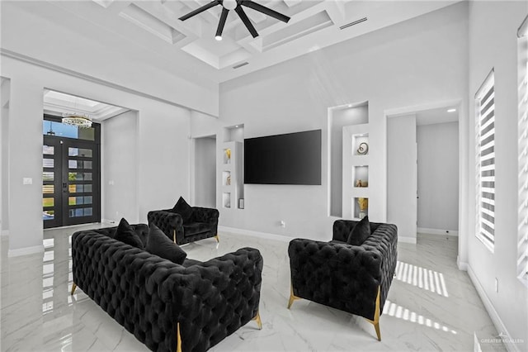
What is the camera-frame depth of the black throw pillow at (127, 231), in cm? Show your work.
Edges: (115, 233), (144, 245)
True span across the view ≈ 28.7 cm
Span in the image = √((144 - 115)² + (245 - 233)²) = 31 px
Focal length ≈ 260 px
Depth = focal length × true span / span in the image = 260 × 28.7 / 31 = 240.7 cm
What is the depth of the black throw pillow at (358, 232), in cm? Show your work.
Edges: (368, 220), (347, 244)
True span across the view ≈ 31.0 cm
Span in the image = √((368 - 347)² + (244 - 220)²) = 32 px
Depth = focal length × true span / span in the image = 260 × 31.0 / 32 = 251.9 cm
